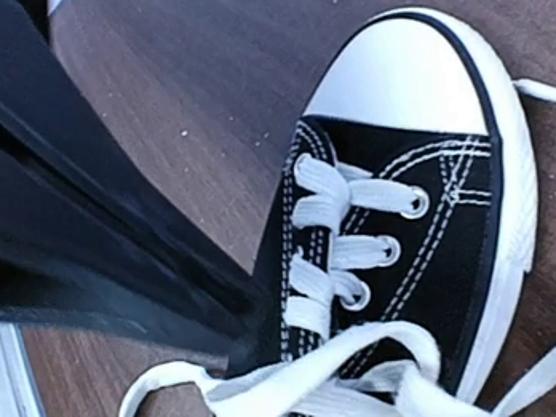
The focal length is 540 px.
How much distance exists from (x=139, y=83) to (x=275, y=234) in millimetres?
200

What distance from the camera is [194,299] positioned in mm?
93

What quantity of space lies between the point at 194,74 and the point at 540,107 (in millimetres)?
197

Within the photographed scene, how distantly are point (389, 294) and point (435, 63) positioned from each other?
7.5 cm

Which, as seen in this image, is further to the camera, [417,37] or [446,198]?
[417,37]

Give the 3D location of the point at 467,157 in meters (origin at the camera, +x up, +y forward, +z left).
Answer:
(0.015, 0.152, -0.056)

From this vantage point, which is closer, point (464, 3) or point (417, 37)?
point (417, 37)

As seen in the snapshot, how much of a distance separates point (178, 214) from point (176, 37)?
0.268 metres

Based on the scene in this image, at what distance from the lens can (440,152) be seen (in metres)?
0.155

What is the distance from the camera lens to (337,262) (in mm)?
153

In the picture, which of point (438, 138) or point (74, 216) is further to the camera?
point (438, 138)

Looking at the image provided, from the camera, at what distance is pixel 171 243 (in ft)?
0.301

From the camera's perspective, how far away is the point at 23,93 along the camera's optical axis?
3.32 inches

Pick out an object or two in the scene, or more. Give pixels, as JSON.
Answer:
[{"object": "crossed laces", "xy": [337, 384]}]

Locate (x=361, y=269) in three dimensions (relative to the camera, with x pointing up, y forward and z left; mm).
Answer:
(-18, 159, -25)

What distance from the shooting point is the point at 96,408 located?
249mm

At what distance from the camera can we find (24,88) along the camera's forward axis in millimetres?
85

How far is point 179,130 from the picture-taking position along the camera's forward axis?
0.957 ft
